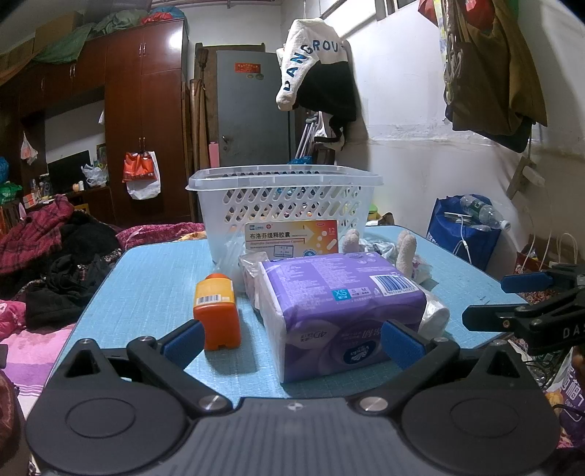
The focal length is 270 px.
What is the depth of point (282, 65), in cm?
119.8
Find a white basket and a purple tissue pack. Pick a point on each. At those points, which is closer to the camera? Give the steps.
White basket: pixel (283, 198), depth ≈ 35.8 cm
Purple tissue pack: pixel (338, 311), depth ≈ 18.1 cm
Depths: 18.1 < 35.8
Closer to the camera: purple tissue pack
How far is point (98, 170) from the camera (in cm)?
208.2
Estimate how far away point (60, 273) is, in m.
0.762
